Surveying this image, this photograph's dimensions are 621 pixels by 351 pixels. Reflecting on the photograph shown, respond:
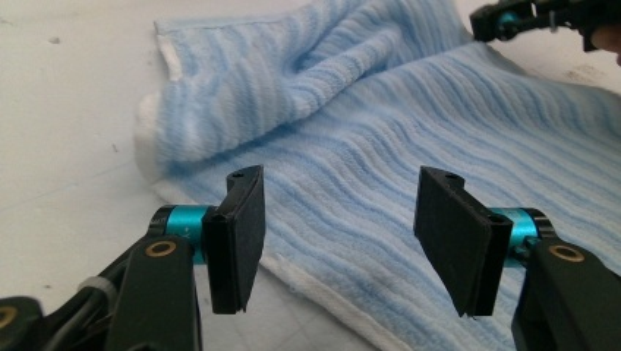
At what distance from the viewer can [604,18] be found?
23.3 cm

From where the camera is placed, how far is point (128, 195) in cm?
13.9

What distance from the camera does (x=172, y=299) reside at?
5.3 cm

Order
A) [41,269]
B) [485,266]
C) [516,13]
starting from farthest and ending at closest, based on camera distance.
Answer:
[516,13] > [41,269] > [485,266]

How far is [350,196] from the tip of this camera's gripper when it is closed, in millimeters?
48

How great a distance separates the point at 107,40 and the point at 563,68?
15.19 inches

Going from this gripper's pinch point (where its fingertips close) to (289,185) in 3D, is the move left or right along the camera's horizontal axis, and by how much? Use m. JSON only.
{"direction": "left", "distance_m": 0.020}

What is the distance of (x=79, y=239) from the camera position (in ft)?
0.406

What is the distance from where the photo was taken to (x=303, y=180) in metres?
0.157

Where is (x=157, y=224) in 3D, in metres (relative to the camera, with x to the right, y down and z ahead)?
(-0.037, 0.012, 0.076)

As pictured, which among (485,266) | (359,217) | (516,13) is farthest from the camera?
(516,13)

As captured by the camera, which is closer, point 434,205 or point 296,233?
point 434,205

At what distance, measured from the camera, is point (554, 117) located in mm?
214

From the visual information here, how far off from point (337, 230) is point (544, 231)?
0.085 m

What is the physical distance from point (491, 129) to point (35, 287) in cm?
24.5

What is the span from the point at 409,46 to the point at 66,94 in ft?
0.712

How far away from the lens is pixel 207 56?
0.211m

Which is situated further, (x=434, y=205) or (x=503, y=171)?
(x=503, y=171)

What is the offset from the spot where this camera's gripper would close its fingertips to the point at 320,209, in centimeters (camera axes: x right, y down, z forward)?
(-0.5, 0.9, 3.9)

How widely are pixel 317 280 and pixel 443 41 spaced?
0.663 ft

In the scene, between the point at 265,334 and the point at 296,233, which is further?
the point at 296,233

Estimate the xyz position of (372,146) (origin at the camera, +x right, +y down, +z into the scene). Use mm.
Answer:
(34, -16, 175)

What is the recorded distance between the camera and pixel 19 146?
0.144 metres

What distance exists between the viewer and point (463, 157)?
0.619 ft

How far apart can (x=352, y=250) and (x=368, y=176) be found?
4.4cm

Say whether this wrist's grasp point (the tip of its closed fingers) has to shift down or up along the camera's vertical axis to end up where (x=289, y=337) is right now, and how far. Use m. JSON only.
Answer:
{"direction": "down", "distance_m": 0.052}

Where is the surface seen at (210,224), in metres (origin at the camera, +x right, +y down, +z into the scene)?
(-0.022, 0.011, 0.070)
